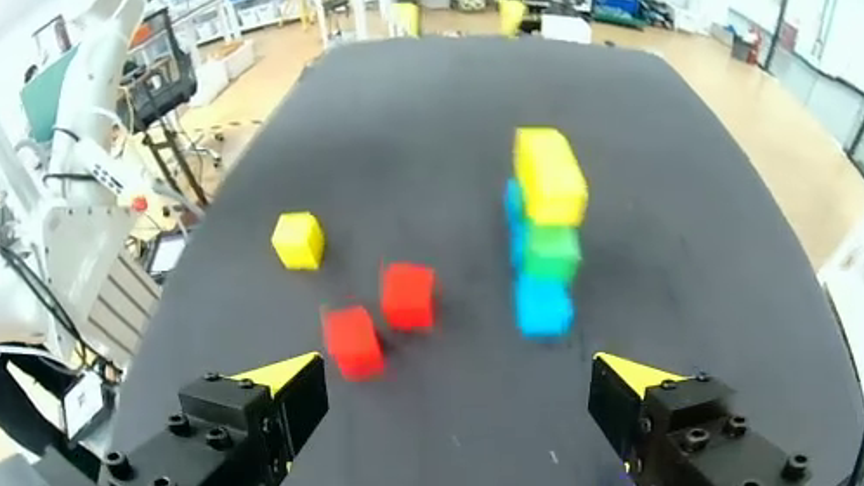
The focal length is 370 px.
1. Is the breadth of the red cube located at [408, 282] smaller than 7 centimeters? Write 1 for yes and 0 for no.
1
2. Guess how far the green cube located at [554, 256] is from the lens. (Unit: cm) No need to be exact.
I'd estimate 22 centimeters.
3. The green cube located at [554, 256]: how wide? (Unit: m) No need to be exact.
Probably around 0.04 meters.
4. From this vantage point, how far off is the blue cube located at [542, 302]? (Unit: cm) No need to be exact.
I'd estimate 23 centimeters.
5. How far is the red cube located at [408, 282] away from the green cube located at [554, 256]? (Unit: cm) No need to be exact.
Looks like 10 centimeters.
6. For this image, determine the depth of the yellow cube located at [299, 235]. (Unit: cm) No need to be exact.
Around 27 centimeters.
